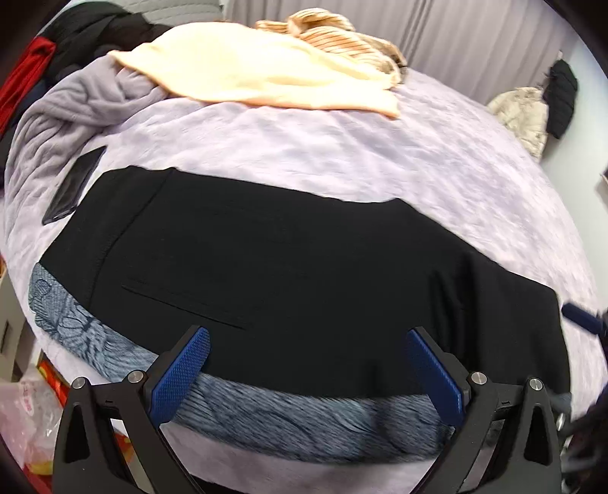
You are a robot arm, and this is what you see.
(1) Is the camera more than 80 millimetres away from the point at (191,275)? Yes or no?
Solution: yes
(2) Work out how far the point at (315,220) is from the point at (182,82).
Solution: 382 millimetres
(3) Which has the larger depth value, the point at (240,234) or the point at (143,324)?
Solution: the point at (240,234)
